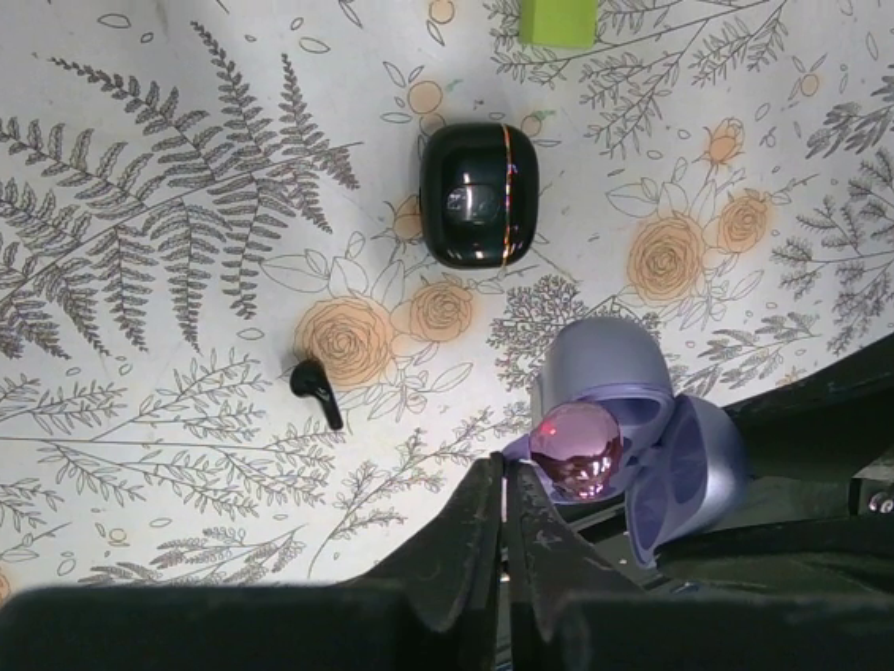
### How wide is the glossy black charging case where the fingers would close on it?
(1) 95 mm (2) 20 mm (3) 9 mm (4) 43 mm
(4)

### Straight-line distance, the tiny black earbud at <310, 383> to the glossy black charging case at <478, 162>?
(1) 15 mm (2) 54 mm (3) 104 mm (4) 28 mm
(3)

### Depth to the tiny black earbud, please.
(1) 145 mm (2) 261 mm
(2)

